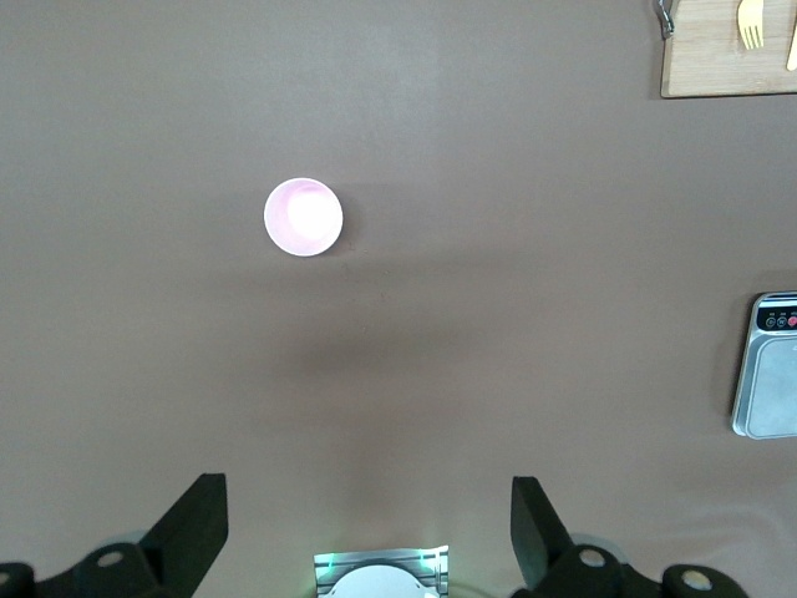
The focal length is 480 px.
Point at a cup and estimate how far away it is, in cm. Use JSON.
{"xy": [303, 217], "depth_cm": 52.7}
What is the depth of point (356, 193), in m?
0.552
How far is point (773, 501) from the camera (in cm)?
71.9
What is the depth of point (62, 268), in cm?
55.6
